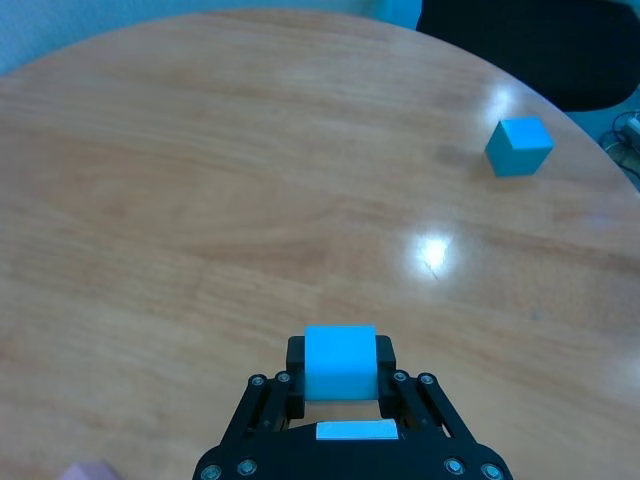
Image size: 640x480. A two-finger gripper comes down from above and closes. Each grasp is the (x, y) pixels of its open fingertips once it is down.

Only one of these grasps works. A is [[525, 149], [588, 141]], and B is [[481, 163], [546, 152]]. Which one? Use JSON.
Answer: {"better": "B", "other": "finger_hits_object"}

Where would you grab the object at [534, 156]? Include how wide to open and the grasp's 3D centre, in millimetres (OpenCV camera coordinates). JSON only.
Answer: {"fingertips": [[488, 132], [508, 183]], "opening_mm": 52, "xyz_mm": [140, -67, 300]}

